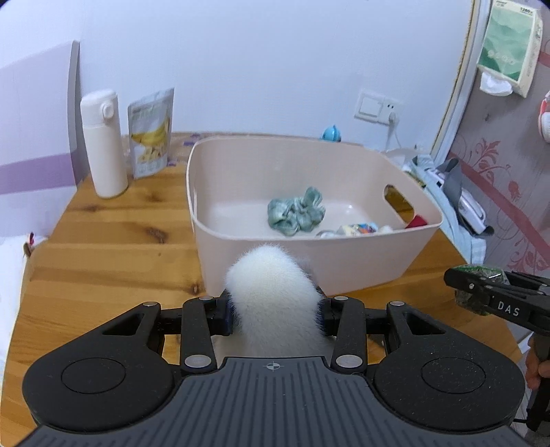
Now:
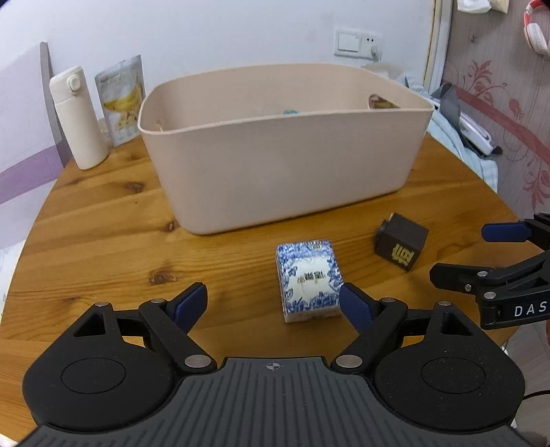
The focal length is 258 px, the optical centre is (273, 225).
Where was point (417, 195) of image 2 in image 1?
[411, 283]
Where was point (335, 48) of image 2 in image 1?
[356, 110]
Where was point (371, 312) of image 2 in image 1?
on the gripper
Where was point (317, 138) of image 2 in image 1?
[346, 252]
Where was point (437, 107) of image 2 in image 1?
[440, 184]
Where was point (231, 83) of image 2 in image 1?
[265, 152]
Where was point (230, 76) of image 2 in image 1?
[265, 146]
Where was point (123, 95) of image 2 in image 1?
[152, 129]
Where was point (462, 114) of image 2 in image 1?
[463, 192]
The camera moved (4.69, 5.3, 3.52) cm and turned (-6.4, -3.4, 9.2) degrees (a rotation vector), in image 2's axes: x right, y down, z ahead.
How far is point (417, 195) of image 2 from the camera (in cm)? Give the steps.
Match in image 1: (411, 283)
Lens distortion: too large to triangulate
Depth ≈ 29.7 cm
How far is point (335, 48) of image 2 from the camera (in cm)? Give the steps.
Match in image 1: (356, 110)
Lens distortion: too large to triangulate
Depth ≈ 60.0 cm
